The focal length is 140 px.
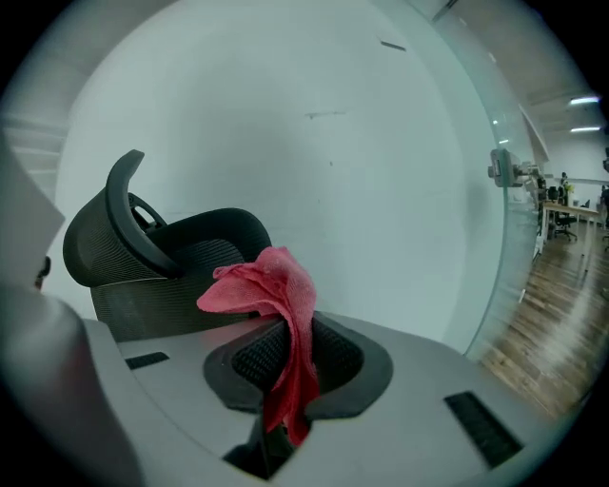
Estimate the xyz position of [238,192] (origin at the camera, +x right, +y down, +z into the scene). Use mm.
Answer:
(-116, -85, 231)

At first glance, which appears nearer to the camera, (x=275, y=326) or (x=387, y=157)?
(x=275, y=326)

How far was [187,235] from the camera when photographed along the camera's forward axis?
170 millimetres

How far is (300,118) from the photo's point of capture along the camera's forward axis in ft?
0.688

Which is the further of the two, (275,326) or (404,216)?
(404,216)

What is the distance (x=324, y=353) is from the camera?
0.080 metres

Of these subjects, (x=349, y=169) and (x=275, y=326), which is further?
(x=349, y=169)

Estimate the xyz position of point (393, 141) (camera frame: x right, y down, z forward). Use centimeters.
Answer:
(17.3, -19.5, 22.1)

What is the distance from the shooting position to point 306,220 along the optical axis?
0.800 ft

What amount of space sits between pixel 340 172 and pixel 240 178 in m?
0.173

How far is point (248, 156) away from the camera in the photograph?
0.220 metres

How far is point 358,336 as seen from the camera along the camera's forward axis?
6.4cm

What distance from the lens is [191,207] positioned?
0.744ft

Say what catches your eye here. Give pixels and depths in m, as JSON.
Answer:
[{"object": "red cloth", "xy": [300, 319], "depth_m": 0.093}]

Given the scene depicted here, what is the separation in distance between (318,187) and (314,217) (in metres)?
0.051

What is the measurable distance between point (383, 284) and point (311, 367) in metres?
0.238

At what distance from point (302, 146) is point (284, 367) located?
291 millimetres

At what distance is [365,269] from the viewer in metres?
0.261
